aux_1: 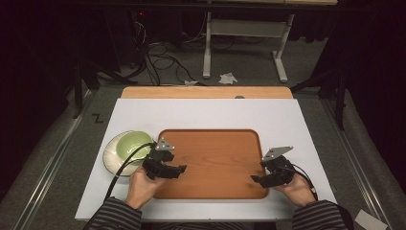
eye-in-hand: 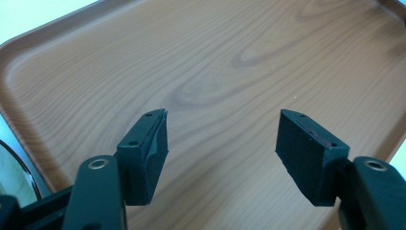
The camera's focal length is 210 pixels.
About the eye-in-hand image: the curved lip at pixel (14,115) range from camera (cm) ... 14.7
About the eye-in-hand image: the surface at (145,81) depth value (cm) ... 17.4
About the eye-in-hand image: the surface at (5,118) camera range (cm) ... 14.0
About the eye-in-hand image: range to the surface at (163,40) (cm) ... 19.2
